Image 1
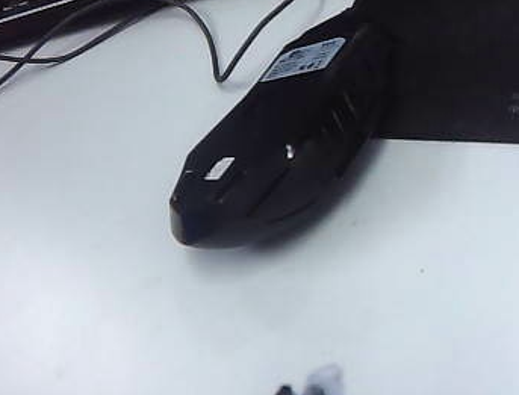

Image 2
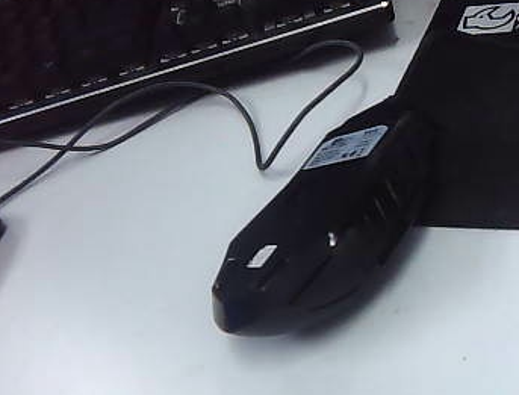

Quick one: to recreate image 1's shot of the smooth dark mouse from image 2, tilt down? Yes
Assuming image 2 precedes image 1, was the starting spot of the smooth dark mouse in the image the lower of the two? Yes
